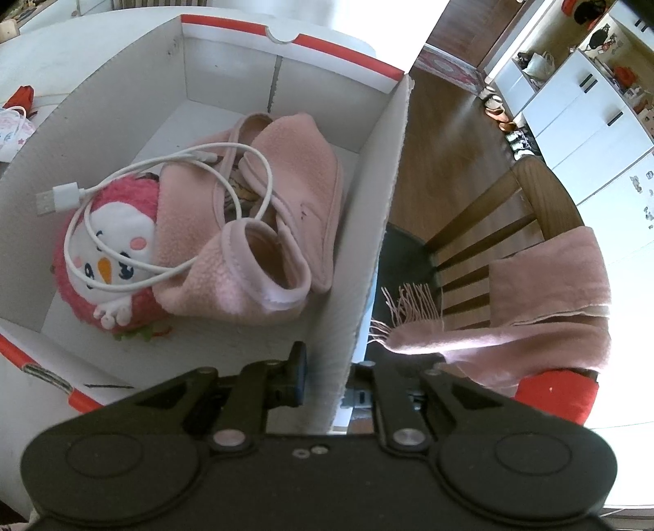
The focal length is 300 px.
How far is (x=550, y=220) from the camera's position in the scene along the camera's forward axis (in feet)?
1.27

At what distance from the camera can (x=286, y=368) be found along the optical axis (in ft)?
0.32

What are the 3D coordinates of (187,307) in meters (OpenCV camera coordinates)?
(-0.057, 0.014, 0.115)

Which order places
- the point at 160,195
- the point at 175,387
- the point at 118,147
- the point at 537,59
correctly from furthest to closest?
the point at 537,59, the point at 118,147, the point at 160,195, the point at 175,387

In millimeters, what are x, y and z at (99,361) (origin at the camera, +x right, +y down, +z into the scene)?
(-161, 63, 164)

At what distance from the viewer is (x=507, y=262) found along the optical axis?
0.44 metres

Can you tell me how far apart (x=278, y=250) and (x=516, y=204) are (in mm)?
1899

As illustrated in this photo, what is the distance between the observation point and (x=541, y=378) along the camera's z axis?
29.4 centimetres

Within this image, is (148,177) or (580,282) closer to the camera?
(148,177)

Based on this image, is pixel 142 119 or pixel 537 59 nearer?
pixel 142 119

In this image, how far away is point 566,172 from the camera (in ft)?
4.60

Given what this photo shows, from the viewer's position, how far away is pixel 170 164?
0.532 ft

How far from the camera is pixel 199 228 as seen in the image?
151 mm

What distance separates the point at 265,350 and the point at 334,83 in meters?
0.22

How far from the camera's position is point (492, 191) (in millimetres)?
492

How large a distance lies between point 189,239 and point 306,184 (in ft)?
0.31

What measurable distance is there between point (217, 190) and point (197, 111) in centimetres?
15.5

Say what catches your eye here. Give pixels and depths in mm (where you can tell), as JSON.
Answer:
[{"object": "white USB cable", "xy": [67, 197]}, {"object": "red box", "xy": [368, 245]}, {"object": "penguin plush", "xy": [126, 228], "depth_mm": 129}, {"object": "pink scarf", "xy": [531, 310], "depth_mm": 367}, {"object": "pink fleece", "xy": [281, 210], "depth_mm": 176}, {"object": "chair", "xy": [511, 212]}]
